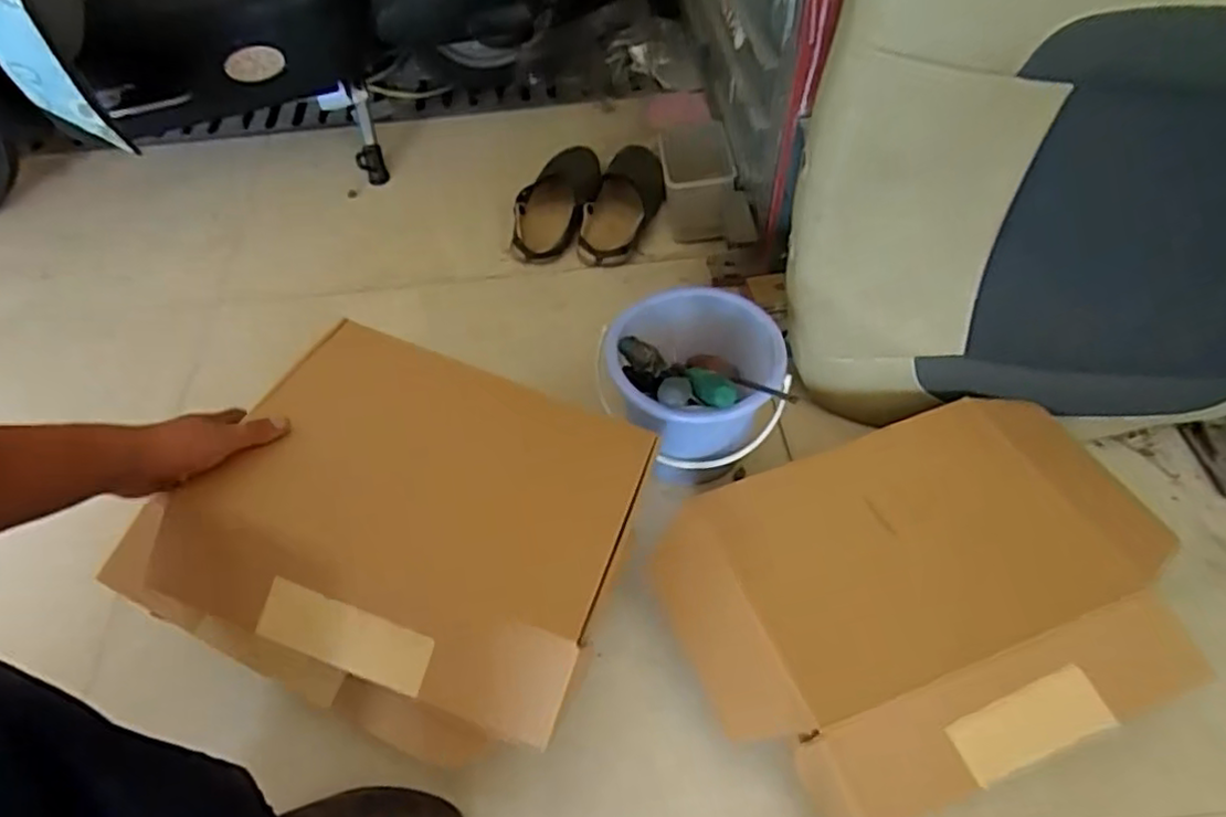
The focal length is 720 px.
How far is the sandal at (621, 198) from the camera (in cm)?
114.4
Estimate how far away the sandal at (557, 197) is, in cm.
115.6
